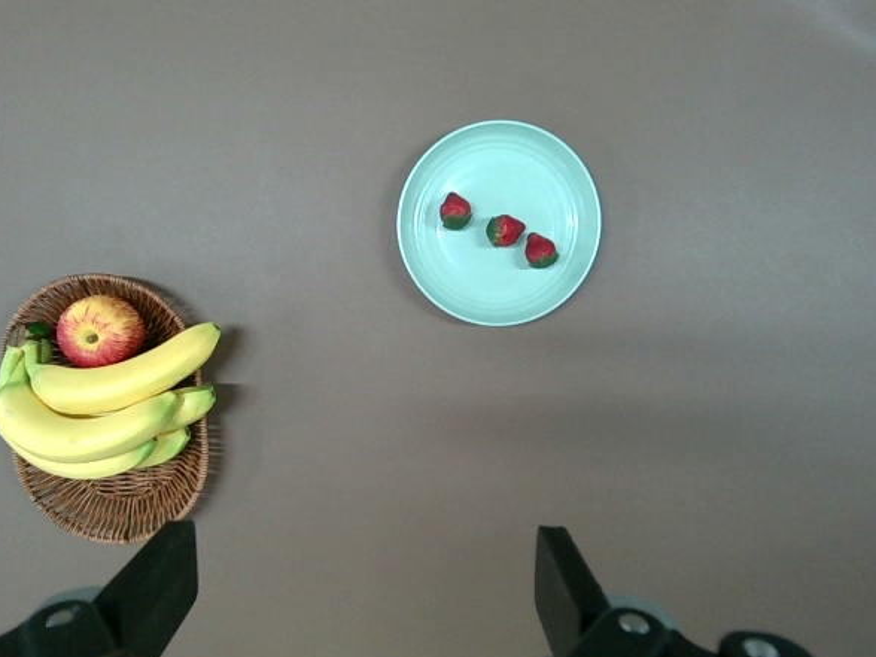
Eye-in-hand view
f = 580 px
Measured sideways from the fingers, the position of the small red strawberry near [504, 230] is 10.6 cm to the right.
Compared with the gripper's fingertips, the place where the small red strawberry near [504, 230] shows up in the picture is higher.
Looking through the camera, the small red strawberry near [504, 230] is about 55.3 cm away.
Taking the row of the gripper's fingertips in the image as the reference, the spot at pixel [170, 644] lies below it.
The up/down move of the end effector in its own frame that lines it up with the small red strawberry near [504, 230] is 13.3 cm up.
